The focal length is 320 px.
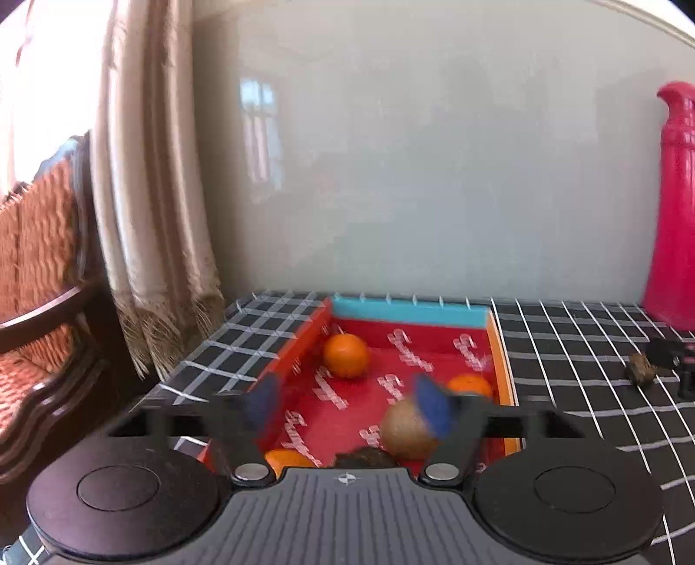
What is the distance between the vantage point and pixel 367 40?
1.284 feet

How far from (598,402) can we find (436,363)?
0.180 m

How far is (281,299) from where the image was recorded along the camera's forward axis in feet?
1.668

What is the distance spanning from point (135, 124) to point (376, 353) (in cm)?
51.6

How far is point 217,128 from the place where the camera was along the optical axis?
507 mm

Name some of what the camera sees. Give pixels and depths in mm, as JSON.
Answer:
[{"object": "orange", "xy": [346, 355], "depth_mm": 302}, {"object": "brown round fruit", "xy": [406, 430], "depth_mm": 200}, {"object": "dark wrinkled fruit", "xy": [365, 459], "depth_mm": 179}, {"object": "red box", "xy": [434, 344], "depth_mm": 335}]

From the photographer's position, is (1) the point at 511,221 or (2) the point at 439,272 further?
(2) the point at 439,272

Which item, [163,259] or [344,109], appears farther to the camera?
[163,259]

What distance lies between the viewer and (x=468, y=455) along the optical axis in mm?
66

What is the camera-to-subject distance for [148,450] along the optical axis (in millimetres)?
60

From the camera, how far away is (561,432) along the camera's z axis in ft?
0.239

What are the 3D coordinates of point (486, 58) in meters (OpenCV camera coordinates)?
(0.210, -0.366, 0.357)

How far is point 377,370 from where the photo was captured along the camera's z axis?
1.051ft

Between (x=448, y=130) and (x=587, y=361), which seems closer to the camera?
(x=587, y=361)

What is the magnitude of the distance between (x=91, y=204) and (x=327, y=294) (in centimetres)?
52.3

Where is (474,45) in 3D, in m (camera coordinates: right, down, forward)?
(0.192, -0.387, 0.353)

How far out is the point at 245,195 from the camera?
0.546 m

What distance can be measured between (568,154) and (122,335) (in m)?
0.881
